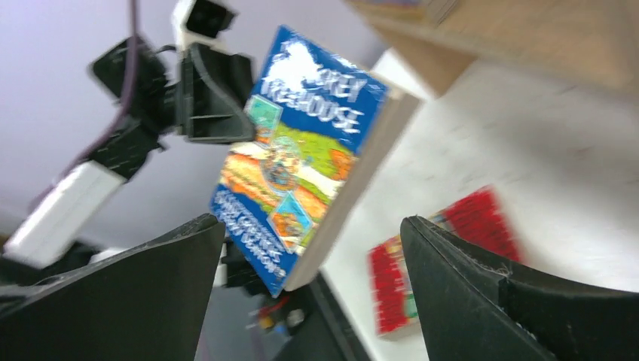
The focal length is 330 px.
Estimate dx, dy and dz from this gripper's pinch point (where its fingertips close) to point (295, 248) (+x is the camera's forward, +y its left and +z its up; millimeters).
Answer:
(116, 15, -37)

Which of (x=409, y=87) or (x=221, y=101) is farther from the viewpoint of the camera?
(x=409, y=87)

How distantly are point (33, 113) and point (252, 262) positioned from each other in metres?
0.640

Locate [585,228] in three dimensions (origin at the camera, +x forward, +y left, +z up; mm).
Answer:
(320, -266, -48)

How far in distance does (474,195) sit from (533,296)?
0.375 metres

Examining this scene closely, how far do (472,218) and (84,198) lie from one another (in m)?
0.487

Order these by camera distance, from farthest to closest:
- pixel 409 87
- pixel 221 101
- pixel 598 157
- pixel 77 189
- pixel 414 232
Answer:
pixel 409 87 > pixel 77 189 > pixel 598 157 > pixel 221 101 > pixel 414 232

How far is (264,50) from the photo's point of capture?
72.9 cm

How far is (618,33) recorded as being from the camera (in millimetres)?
137

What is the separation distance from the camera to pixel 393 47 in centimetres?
50.3

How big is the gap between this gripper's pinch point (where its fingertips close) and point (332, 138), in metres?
0.105

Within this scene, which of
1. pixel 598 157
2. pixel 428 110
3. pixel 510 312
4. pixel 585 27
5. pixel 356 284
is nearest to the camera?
pixel 510 312

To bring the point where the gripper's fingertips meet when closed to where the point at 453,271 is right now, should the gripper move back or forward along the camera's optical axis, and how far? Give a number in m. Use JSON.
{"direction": "back", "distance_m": 0.054}

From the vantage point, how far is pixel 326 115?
0.799 feet

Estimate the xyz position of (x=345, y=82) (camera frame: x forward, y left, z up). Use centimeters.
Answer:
(23.2, -2.0, 6.9)

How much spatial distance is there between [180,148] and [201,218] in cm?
68.2

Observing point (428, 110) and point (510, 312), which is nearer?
point (510, 312)

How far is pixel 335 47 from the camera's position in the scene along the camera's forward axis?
78.3cm

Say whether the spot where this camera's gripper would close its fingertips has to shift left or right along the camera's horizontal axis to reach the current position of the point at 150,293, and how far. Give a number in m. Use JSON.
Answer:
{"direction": "left", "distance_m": 0.041}

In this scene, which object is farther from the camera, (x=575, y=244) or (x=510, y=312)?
(x=575, y=244)

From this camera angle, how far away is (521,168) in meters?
0.397

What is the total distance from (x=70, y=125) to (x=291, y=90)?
0.636m

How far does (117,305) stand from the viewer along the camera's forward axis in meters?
0.071

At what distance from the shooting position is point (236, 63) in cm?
35.5

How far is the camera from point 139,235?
2.639 feet

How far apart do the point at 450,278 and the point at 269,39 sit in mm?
727

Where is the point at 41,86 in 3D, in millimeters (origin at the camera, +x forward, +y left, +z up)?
(625, 533, 181)
